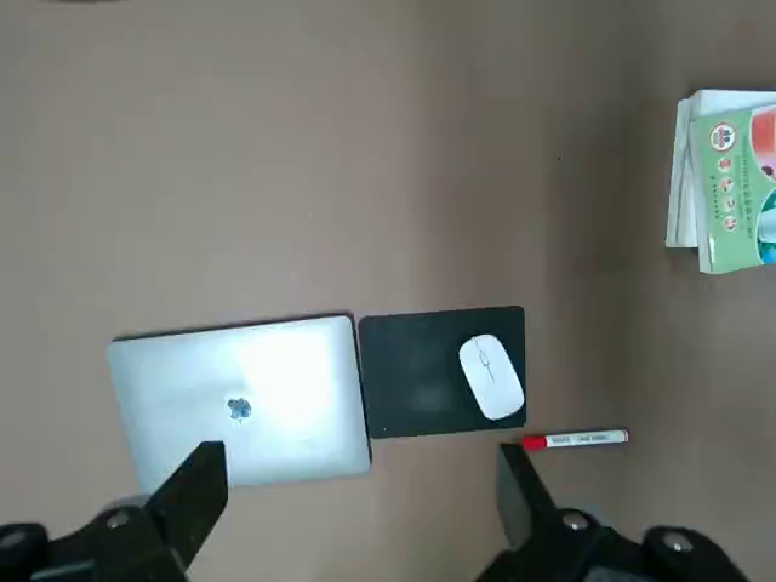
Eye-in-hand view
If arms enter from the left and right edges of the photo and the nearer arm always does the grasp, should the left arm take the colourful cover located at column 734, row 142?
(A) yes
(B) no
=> (B)
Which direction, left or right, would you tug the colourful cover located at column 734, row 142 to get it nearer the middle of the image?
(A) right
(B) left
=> (B)
